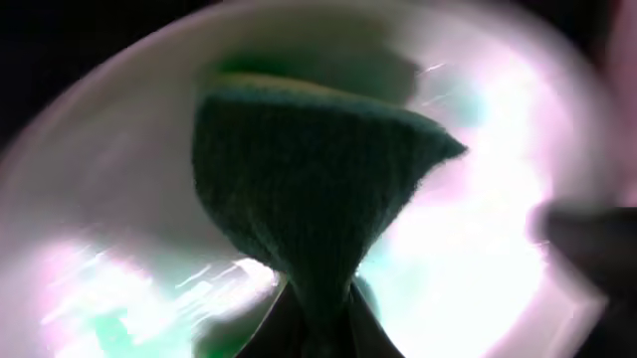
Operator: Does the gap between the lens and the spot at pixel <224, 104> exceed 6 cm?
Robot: yes
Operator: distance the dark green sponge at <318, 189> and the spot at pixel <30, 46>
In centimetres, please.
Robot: That's roughly 7.4 cm.
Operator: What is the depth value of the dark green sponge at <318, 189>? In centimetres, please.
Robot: Depth: 8.2 cm.
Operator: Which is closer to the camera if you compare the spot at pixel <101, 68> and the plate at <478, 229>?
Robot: Closer: the spot at pixel <101, 68>
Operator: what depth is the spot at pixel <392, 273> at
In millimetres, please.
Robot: Maybe 116 mm.
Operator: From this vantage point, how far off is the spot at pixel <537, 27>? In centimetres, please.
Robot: 10.2 cm.
